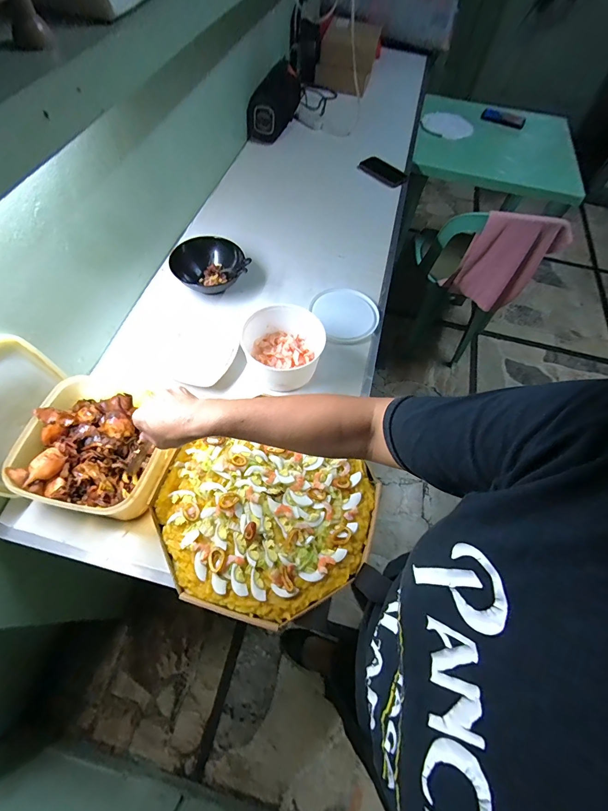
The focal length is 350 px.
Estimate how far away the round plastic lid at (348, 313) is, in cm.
83.5
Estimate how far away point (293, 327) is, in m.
0.673
